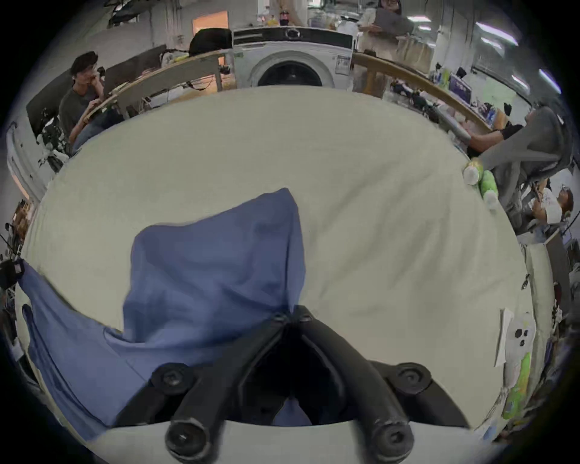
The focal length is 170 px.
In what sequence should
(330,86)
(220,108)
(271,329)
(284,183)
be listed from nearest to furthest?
1. (271,329)
2. (284,183)
3. (220,108)
4. (330,86)

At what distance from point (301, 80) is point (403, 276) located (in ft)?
3.266

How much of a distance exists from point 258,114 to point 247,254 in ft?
0.959

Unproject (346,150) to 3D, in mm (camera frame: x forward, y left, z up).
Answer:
(211, -78, 112)

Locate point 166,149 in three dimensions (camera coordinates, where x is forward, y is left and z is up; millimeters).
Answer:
(217, 206, 138)

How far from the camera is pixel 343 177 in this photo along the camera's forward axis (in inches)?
7.06

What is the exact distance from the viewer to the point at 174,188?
6.52 inches

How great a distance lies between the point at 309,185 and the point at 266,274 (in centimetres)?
10.4

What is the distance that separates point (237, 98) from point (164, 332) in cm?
51.4

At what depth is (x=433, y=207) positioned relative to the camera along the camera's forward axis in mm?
167

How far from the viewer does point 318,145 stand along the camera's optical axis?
0.702 ft

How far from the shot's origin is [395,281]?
12.0cm

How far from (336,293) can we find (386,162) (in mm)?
197

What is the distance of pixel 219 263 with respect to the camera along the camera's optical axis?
10.5 centimetres

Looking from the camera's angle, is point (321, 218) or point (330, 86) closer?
point (321, 218)

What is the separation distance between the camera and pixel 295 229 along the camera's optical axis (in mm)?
124

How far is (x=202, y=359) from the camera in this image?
7.6cm

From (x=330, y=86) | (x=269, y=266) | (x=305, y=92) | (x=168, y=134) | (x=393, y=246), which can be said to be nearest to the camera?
(x=269, y=266)

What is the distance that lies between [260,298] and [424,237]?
0.549ft

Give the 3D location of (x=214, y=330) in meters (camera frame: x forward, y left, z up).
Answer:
(0.088, 0.046, -0.060)

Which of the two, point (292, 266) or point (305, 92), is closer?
point (292, 266)

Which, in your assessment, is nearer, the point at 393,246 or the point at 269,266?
the point at 269,266

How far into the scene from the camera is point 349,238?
0.458 ft
